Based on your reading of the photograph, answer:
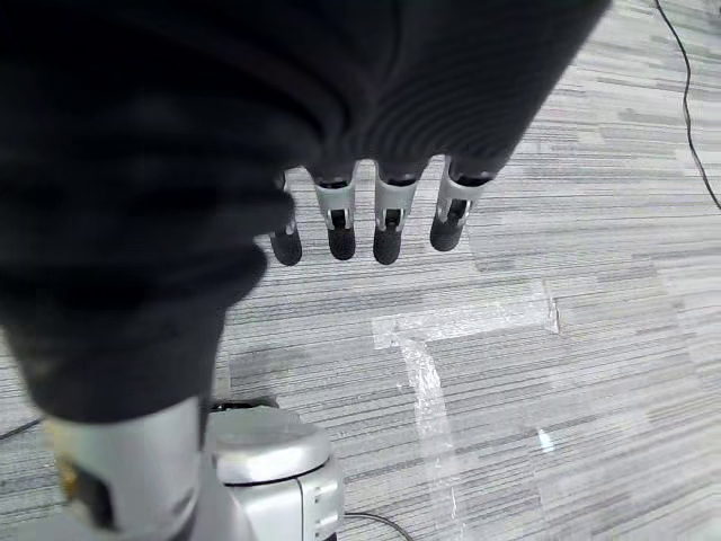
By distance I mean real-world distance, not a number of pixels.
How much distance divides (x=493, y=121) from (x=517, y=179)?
783 millimetres

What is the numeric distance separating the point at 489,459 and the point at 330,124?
2.184 feet

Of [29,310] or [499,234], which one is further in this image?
[499,234]

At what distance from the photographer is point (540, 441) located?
0.62 m

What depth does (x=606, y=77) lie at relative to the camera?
86.6cm

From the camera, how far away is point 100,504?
0.253 ft

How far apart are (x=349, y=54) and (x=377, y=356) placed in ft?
1.84

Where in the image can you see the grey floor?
[540,371]

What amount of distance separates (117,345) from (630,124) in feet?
3.74

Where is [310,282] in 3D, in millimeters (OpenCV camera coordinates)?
(-55, -9, 594)

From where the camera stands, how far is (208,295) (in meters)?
0.06

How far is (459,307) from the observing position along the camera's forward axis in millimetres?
652

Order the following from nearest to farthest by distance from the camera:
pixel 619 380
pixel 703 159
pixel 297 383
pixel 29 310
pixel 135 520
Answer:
pixel 29 310, pixel 135 520, pixel 297 383, pixel 619 380, pixel 703 159

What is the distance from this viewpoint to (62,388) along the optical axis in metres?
0.06

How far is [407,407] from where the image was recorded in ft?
1.91

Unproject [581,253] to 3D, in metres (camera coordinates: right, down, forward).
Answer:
(0.497, -0.073, 0.748)

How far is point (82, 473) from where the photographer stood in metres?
0.07

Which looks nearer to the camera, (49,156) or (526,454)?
(49,156)
